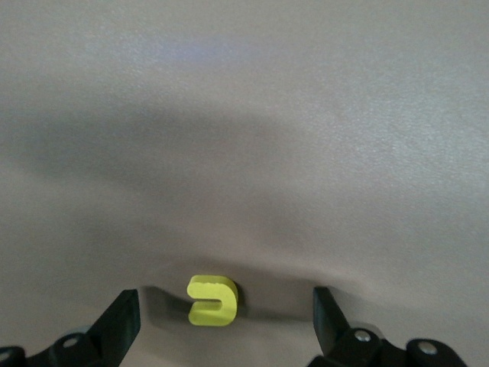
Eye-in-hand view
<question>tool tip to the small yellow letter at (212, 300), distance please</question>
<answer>about 0.7 in</answer>
